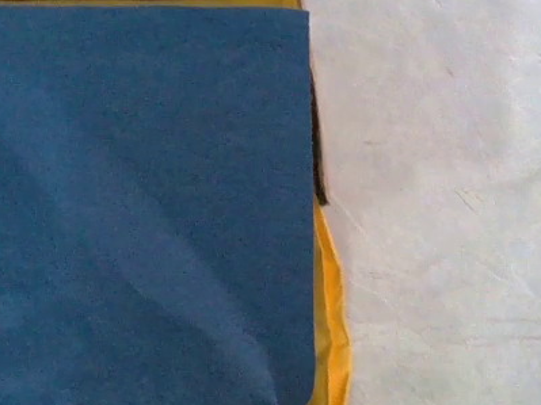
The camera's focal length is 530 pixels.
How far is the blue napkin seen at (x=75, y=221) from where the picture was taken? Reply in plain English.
From where the picture was taken, the blue napkin seen at (x=75, y=221) is about 15.1 cm away.
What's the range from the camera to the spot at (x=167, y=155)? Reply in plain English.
Along the camera's viewing axis, the spot at (x=167, y=155) is 14.9 cm out.
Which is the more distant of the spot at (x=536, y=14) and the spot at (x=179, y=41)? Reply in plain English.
Of the spot at (x=536, y=14) and the spot at (x=179, y=41), the one farther from the camera is the spot at (x=536, y=14).
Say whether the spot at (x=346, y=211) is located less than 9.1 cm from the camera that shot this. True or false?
false
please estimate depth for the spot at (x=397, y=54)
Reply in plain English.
The distance between the lens and the spot at (x=397, y=54) is 18.7 cm.
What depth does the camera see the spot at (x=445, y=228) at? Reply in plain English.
The spot at (x=445, y=228) lies at roughly 18.3 cm from the camera.
